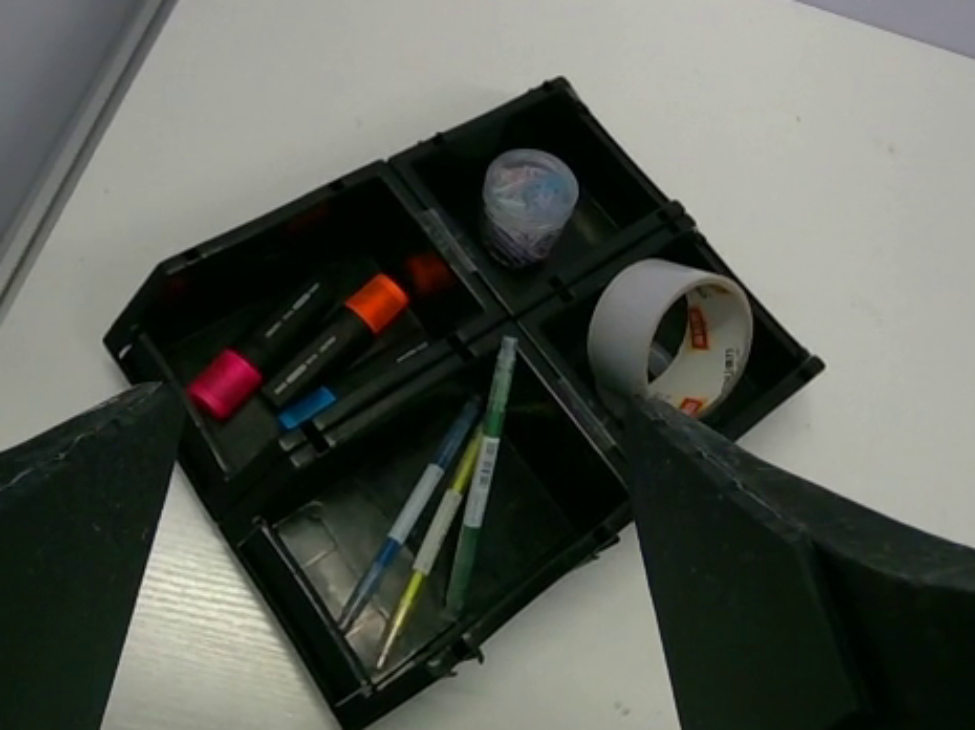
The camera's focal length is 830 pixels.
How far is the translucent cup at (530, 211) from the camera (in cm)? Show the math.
True span ≈ 5.7 cm
Endpoints: (482, 187), (565, 229)
Span in the image = √((565 - 482)² + (229 - 187)²) = 93 px
Depth = focal length · true span / span in the image = 830 · 5.7 / 93 = 50.9 cm
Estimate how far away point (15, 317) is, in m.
0.47
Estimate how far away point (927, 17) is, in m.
0.71
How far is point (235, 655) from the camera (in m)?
0.42
